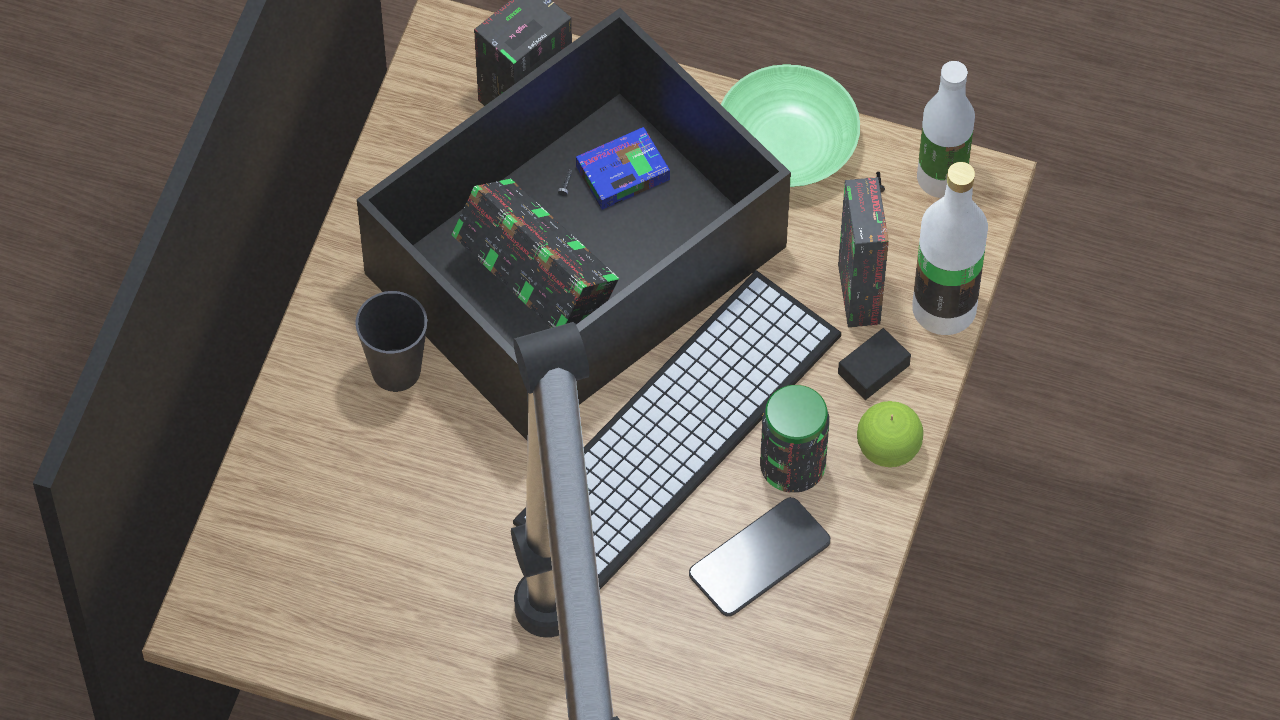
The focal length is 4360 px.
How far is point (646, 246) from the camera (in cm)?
516.5
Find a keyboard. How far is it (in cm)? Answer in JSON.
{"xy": [695, 414], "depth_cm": 504.0}
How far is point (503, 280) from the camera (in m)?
5.060
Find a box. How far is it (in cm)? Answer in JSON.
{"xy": [622, 168], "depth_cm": 518.9}
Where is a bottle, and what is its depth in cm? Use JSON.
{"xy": [950, 257], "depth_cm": 495.4}
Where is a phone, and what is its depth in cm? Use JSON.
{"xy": [759, 556], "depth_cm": 496.2}
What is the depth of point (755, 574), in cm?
495.1
